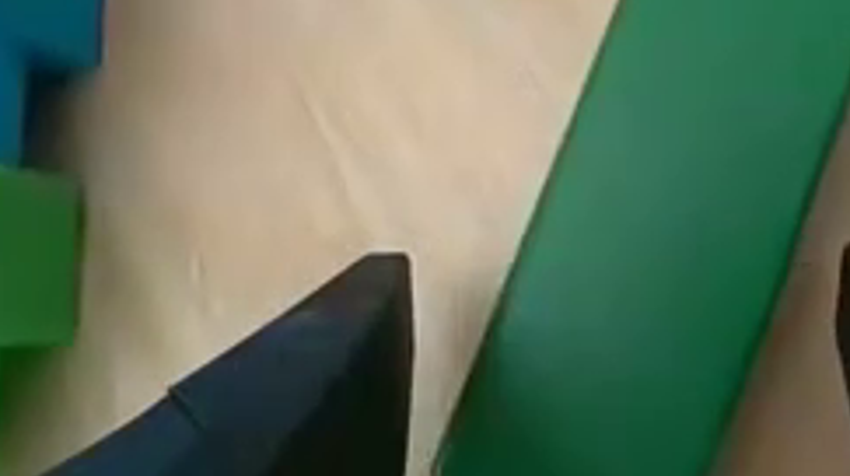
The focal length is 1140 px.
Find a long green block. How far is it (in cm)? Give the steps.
Location: (673, 208)
Edges: (567, 129), (802, 220)
Size in pixels = √((802 − 567)² + (220 − 129)²) = 252 px
True size ≈ 2.4 cm
Depth = focal length × true size / size in pixels = 1140 × 2.4 / 252 = 10.9 cm
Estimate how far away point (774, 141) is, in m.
0.106
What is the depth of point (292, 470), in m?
0.069
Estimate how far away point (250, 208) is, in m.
0.132
